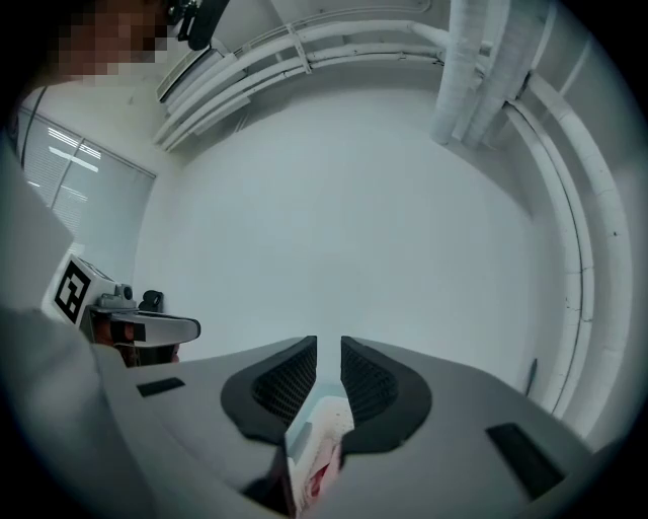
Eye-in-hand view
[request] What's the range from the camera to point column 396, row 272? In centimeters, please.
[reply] about 60.0 cm
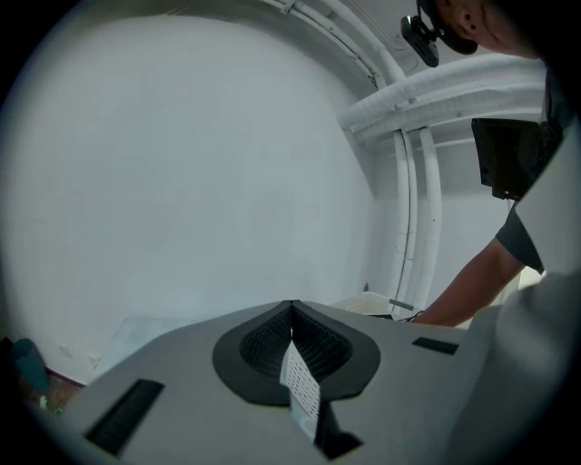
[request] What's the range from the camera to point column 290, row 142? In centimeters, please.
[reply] about 62.5 cm
